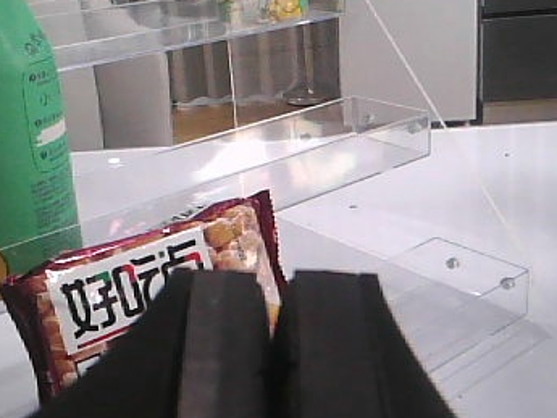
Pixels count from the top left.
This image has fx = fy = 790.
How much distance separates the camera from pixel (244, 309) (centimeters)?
11 centimetres

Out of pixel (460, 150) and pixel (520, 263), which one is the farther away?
pixel (460, 150)

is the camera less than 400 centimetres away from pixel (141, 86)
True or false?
true

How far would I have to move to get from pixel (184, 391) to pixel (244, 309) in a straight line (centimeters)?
2 centimetres

